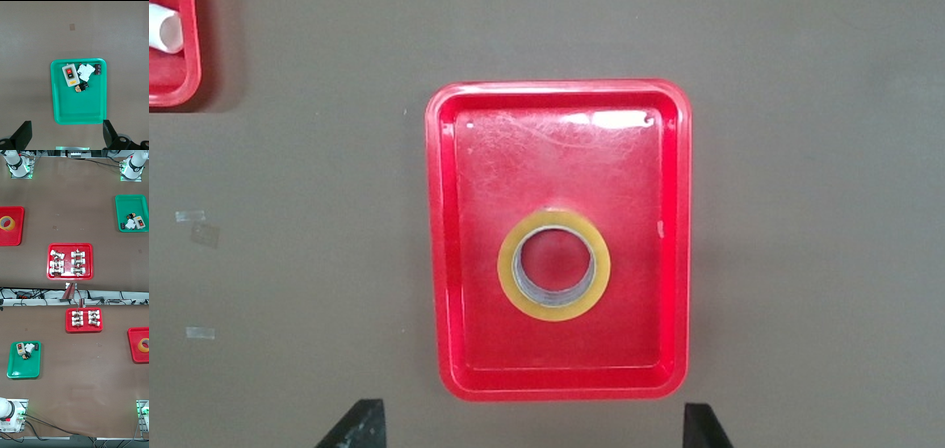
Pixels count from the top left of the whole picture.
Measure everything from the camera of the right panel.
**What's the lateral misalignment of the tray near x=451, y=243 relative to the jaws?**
Estimate: 113 millimeters to the left.

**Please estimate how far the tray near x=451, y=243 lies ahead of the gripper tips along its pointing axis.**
374 millimeters more.

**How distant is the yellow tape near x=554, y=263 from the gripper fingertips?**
approx 391 millimeters

